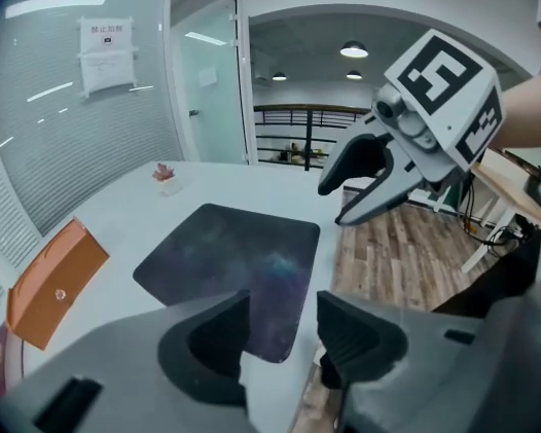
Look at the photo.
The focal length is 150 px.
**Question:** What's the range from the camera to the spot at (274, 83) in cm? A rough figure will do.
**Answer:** around 435 cm

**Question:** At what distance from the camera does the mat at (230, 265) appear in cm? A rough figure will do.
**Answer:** around 21 cm

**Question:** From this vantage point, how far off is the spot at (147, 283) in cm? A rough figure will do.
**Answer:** around 19 cm

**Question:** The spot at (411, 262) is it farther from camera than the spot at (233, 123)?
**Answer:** no

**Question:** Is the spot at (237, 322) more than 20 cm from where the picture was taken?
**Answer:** no

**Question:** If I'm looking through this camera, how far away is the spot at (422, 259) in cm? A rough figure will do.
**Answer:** around 88 cm

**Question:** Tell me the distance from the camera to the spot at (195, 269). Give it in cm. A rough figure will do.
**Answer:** around 20 cm

